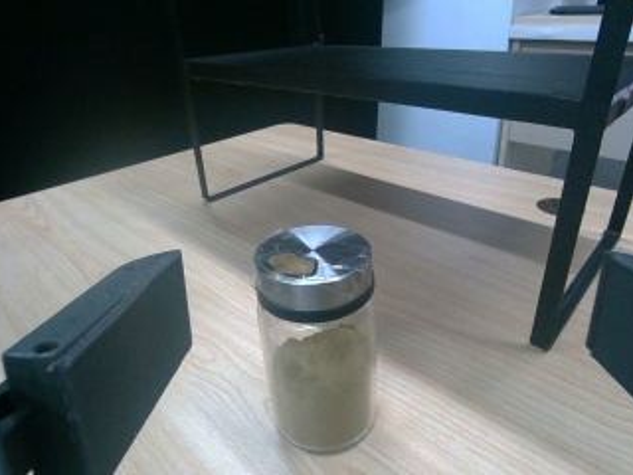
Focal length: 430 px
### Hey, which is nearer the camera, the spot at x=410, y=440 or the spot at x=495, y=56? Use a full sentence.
Comparing the spot at x=410, y=440 and the spot at x=495, y=56, the smaller distance from the camera belongs to the spot at x=410, y=440.

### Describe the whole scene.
A clear jar partly filled with tan powder stands on a light wood-grain table, with a dark gripper finger on either side. Behind it is a black metal rack with a flat shelf that casts a shadow on the table. The background is dark on the left and lighter on the right.

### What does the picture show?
A glass jar of tan powder with a shiny metal lid stands on a wooden table between two dark gripper fingers, in front of a black rack.

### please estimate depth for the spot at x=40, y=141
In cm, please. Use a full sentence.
The spot at x=40, y=141 lies at roughly 102.7 centimetres from the camera.

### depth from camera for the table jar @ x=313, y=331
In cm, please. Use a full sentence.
The distance from the camera to the table jar @ x=313, y=331 is 24.7 centimetres.

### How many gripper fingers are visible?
Two

